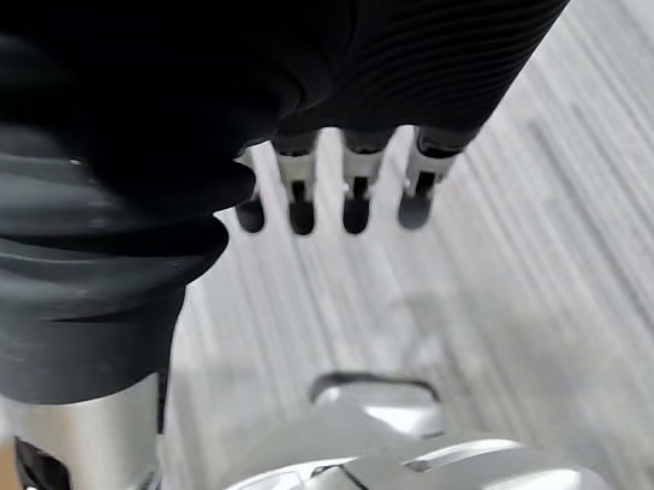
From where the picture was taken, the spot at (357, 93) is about 0.08 m away.
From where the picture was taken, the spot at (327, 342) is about 0.55 m away.
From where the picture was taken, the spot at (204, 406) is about 0.54 m away.
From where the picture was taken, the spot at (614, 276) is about 0.52 m away.
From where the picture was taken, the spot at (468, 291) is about 0.54 m away.
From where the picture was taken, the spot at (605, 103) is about 0.59 m away.
